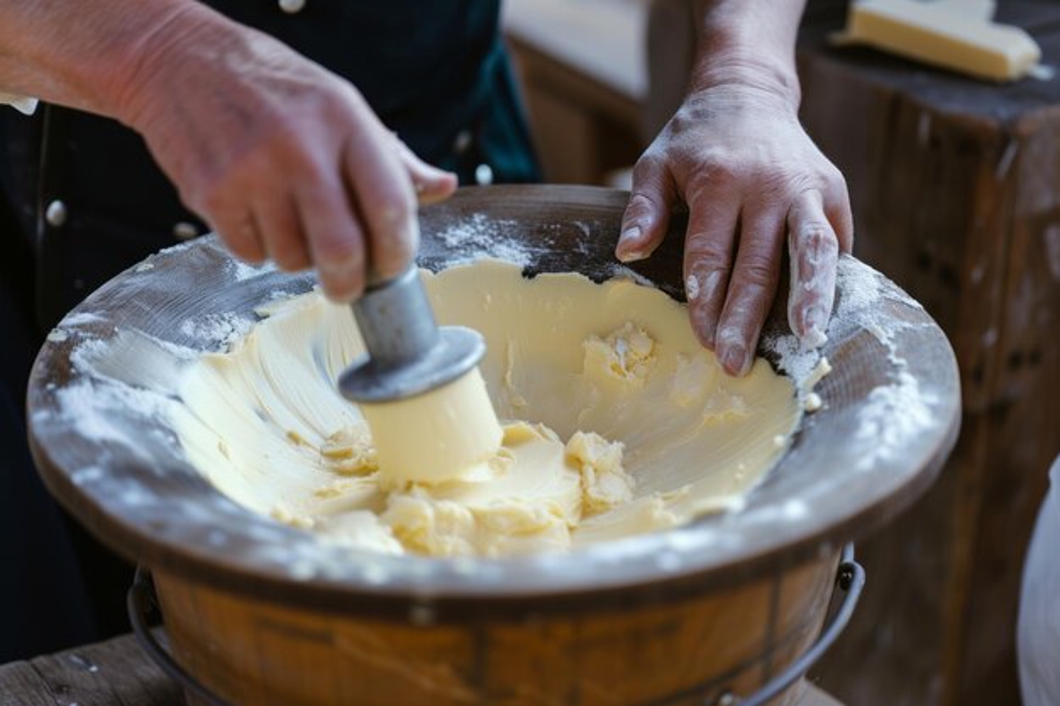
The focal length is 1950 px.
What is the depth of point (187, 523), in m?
0.86
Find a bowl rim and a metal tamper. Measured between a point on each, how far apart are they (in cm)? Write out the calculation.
Bowl rim: pixel (474, 579), depth ~ 81.8 cm
Metal tamper: pixel (419, 385), depth ~ 95.8 cm
Offset across the image ~ 8.5 cm
Depth offset = 95.8 - 81.8 = 14.0 cm
Straight-line distance = sqrt(offset across the image**2 + depth offset**2) = sqrt(8.5**2 + 14.0**2) = 16.4 cm
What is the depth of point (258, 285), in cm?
111.2
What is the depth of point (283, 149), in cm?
89.2
